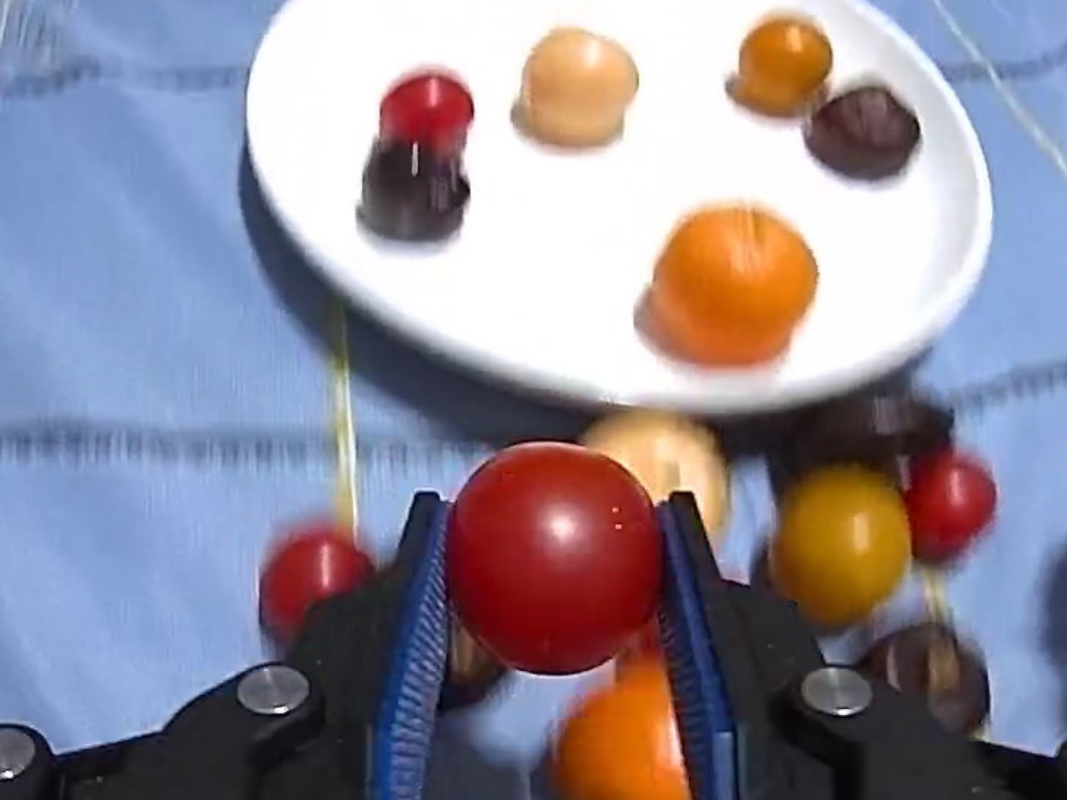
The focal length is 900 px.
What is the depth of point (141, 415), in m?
0.236
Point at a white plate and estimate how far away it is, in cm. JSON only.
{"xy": [534, 290], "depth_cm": 27.2}
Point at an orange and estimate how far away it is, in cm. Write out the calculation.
Location: (729, 296)
Endpoints: (662, 253), (798, 321)
Span in the image = sqrt((798 - 662)^2 + (321 - 253)^2) = 152 px
Actual span: about 4.2 cm
Distance = focal length * actual span / span in the image = 900 * 4.2 / 152 = 24.9 cm
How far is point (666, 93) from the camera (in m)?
0.344
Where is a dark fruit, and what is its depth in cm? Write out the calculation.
Location: (412, 191)
Endpoints: (363, 188), (468, 198)
Span in the image = sqrt((468 - 363)^2 + (198 - 188)^2) = 105 px
Actual span: about 3.1 cm
Distance = focal length * actual span / span in the image = 900 * 3.1 / 105 = 26.6 cm
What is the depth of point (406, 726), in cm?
8.0
